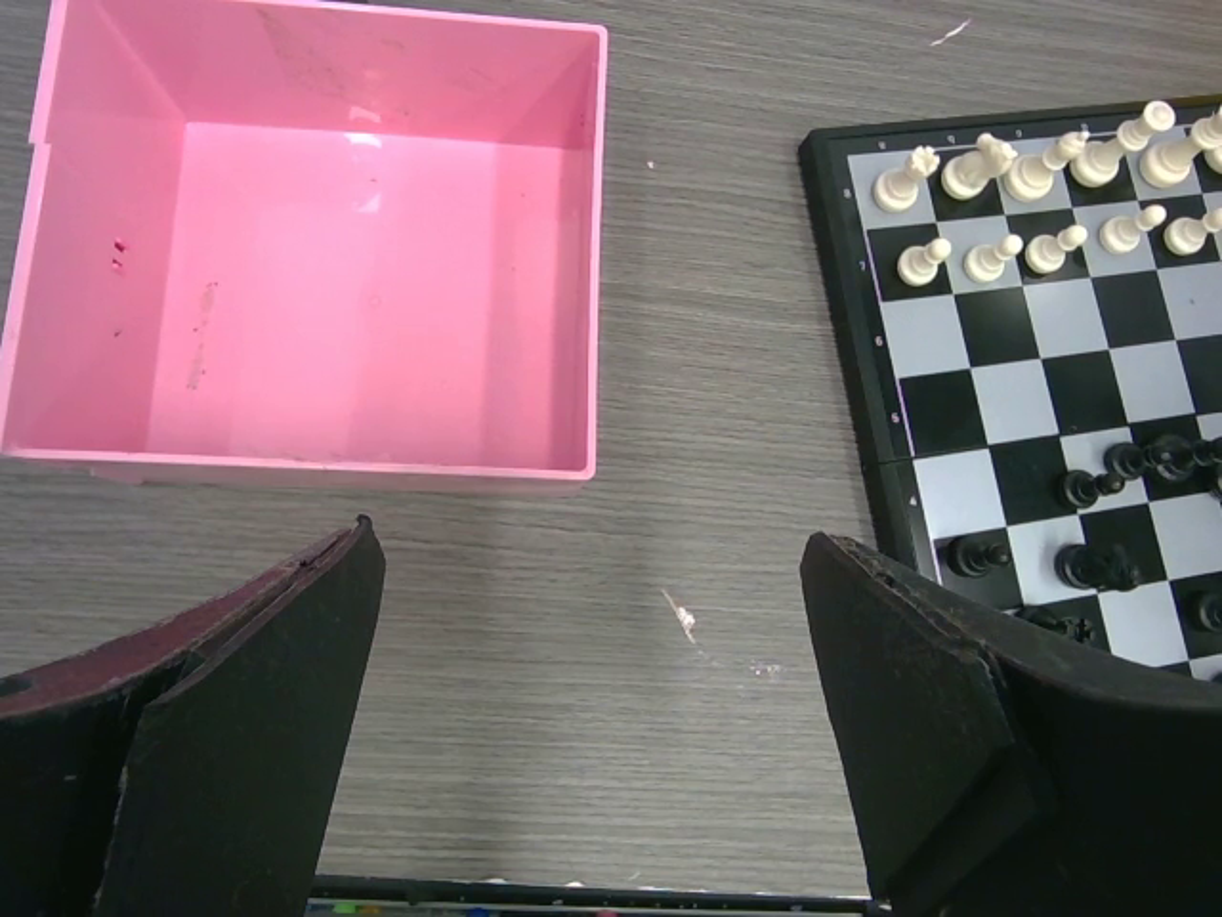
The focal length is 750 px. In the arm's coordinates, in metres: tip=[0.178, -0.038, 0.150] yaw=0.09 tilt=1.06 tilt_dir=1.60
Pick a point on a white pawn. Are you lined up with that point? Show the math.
White pawn: pixel (1121, 234)
Spot straight below the gripper: (561, 575)
Error right in the image: about 0.228 m
Error up in the image: about 0.139 m
Image right, in the arm's axes = (cos(yaw), sin(yaw)) = (cos(0.09), sin(0.09)) = (0.996, 0.090)
Image up, in the arm's axes = (-sin(yaw), cos(yaw)) = (-0.090, 0.996)
Move = error right * image right + error up * image up = 0.228 * (0.996, 0.090) + 0.139 * (-0.090, 0.996) = (0.215, 0.159) m
Goal = tip + move = (0.178, -0.038) + (0.215, 0.159) = (0.393, 0.121) m
Length of the move = sqrt(0.215^2 + 0.159^2) = 0.267 m
Lined up (within 0.02 m)? 0.267 >= 0.02, so no
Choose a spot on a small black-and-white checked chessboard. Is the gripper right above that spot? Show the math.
Small black-and-white checked chessboard: pixel (990, 390)
Spot straight below the gripper: (561, 575)
Error right in the image: about 0.169 m
Error up in the image: about 0.072 m
Image right, in the arm's axes = (cos(yaw), sin(yaw)) = (cos(0.09), sin(0.09)) = (0.996, 0.090)
Image up, in the arm's axes = (-sin(yaw), cos(yaw)) = (-0.090, 0.996)
Move = error right * image right + error up * image up = 0.169 * (0.996, 0.090) + 0.072 * (-0.090, 0.996) = (0.162, 0.087) m
Goal = tip + move = (0.178, -0.038) + (0.162, 0.087) = (0.340, 0.049) m
Length of the move = sqrt(0.162^2 + 0.087^2) = 0.184 m
Lined up (within 0.02 m)? 0.184 >= 0.02, so no
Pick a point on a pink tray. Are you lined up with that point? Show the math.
Pink tray: pixel (308, 253)
Spot straight below the gripper: (561, 575)
Error right in the image: about -0.101 m
Error up in the image: about 0.124 m
Image right, in the arm's axes = (cos(yaw), sin(yaw)) = (cos(0.09), sin(0.09)) = (0.996, 0.090)
Image up, in the arm's axes = (-sin(yaw), cos(yaw)) = (-0.090, 0.996)
Move = error right * image right + error up * image up = -0.101 * (0.996, 0.090) + 0.124 * (-0.090, 0.996) = (-0.112, 0.114) m
Goal = tip + move = (0.178, -0.038) + (-0.112, 0.114) = (0.066, 0.076) m
Length of the move = sqrt((-0.112)^2 + 0.114^2) = 0.160 m
Lined up (within 0.02 m)? 0.160 >= 0.02, so no
